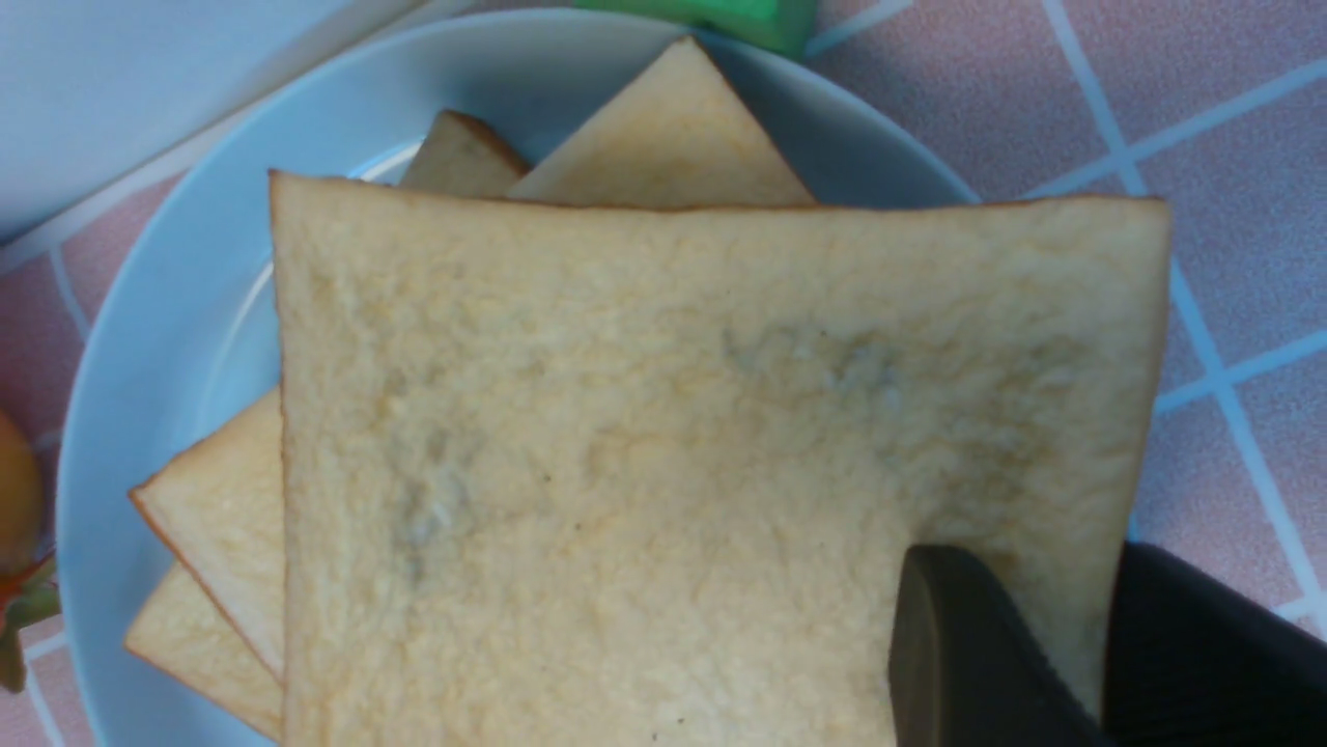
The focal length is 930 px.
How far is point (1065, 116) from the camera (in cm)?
17.1
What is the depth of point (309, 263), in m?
0.117
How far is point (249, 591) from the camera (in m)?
0.151
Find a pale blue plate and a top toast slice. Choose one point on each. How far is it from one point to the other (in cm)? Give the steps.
Pale blue plate: at (134, 363), depth ≈ 17.8 cm
Top toast slice: at (622, 468), depth ≈ 11.3 cm
Offset across the image ≈ 9.7 cm
Depth offset = 17.8 - 11.3 = 6.5 cm
Total distance = sqrt(offset across the image^2 + depth offset^2) = sqrt(9.7^2 + 6.5^2) = 11.7 cm
